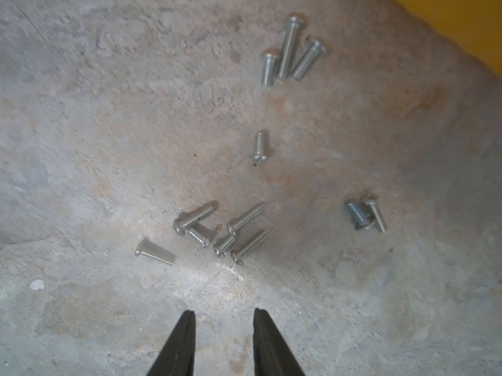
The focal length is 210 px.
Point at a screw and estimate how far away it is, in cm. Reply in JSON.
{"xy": [259, 238], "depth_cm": 12.1}
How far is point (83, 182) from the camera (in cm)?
11.9
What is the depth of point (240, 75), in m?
0.106
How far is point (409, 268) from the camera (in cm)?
12.7
